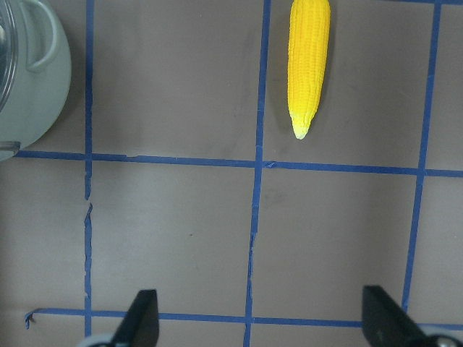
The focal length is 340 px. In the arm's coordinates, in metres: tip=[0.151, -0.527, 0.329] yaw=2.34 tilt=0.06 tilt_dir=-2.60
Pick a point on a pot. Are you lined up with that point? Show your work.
Pot: pixel (34, 47)
Spot straight below the gripper: (240, 204)
Gap right in the image: about -0.214 m
Gap up in the image: about 0.187 m
Image right, in the arm's axes = (cos(yaw), sin(yaw)) = (cos(2.34), sin(2.34)) = (-0.696, 0.718)
Image up, in the arm's axes = (-sin(yaw), cos(yaw)) = (-0.718, -0.696)
Move = gap right * image right + gap up * image up = -0.214 * (-0.696, 0.718) + 0.187 * (-0.718, -0.696) = (0.015, -0.284) m
Goal = tip + move = (0.151, -0.527) + (0.015, -0.284) = (0.166, -0.811) m
Length of the move = sqrt(0.015^2 + (-0.284)^2) = 0.284 m
Lined up (within 0.02 m)? 0.284 >= 0.02, so no
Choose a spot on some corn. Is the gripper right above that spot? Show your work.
Corn: pixel (309, 21)
Spot straight below the gripper: (240, 204)
Gap right in the image: about 0.090 m
Gap up in the image: about 0.236 m
Image right, in the arm's axes = (cos(yaw), sin(yaw)) = (cos(2.34), sin(2.34)) = (-0.696, 0.718)
Image up, in the arm's axes = (-sin(yaw), cos(yaw)) = (-0.718, -0.696)
Move = gap right * image right + gap up * image up = 0.090 * (-0.696, 0.718) + 0.236 * (-0.718, -0.696) = (-0.232, -0.100) m
Goal = tip + move = (0.151, -0.527) + (-0.232, -0.100) = (-0.081, -0.627) m
Length of the move = sqrt((-0.232)^2 + (-0.100)^2) = 0.253 m
Lined up (within 0.02 m)? 0.253 >= 0.02, so no
